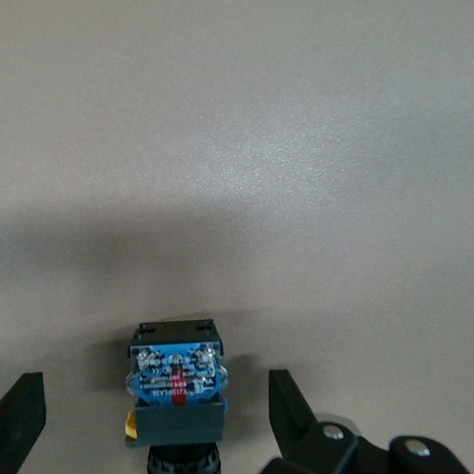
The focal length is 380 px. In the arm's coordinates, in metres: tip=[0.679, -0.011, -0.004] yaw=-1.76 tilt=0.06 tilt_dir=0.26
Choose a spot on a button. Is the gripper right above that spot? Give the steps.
Button: at (175, 380)
Where the gripper would land: (156, 377)
Gap right in the picture ≈ 0.009 m
Gap up in the picture ≈ 0.010 m
Picture right, in the arm's axes = (cos(yaw), sin(yaw)) = (cos(-1.76), sin(-1.76)) = (-0.188, -0.982)
Picture up, in the arm's axes = (-sin(yaw), cos(yaw)) = (0.982, -0.188)
Move = gap right * picture right + gap up * picture up = 0.009 * (-0.188, -0.982) + 0.010 * (0.982, -0.188) = (0.008, -0.011) m
Target = tip + move = (0.679, -0.011) + (0.008, -0.011) = (0.687, -0.022) m
Distance to move = sqrt(0.008^2 + (-0.011)^2) = 0.014 m
Lined up (within 0.02 m)? 0.014 < 0.02, so yes
